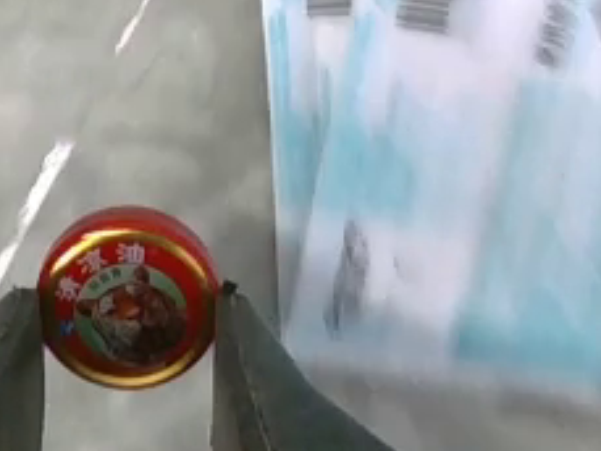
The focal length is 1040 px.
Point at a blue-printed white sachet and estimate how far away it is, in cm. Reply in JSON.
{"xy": [507, 103], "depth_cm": 18.1}
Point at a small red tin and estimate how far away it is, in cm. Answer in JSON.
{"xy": [129, 284], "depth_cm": 14.4}
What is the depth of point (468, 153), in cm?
18.4
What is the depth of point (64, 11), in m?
0.188
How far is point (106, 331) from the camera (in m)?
0.146
